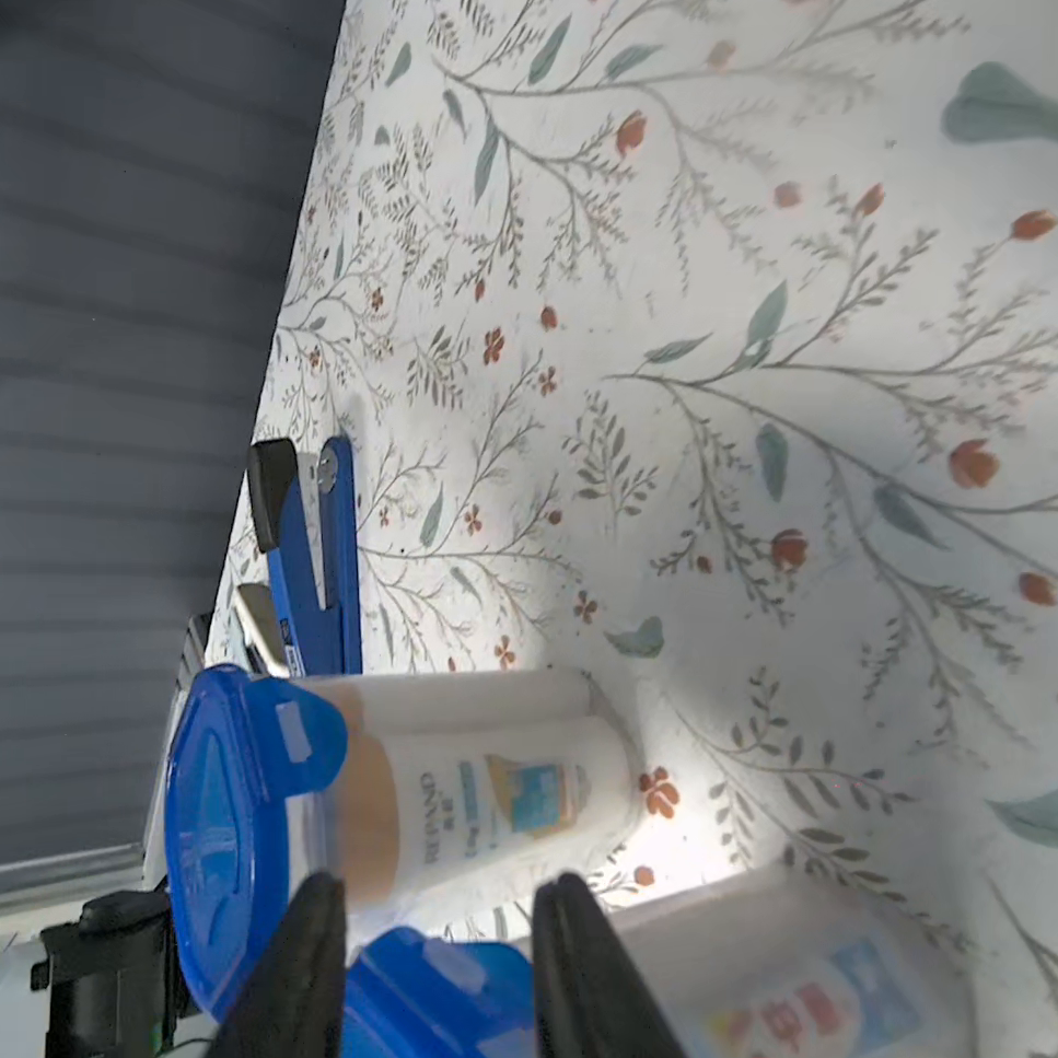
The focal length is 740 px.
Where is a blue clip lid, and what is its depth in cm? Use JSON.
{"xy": [258, 746], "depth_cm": 19.2}
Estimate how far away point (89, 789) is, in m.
0.773
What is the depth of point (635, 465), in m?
0.283
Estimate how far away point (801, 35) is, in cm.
23.6
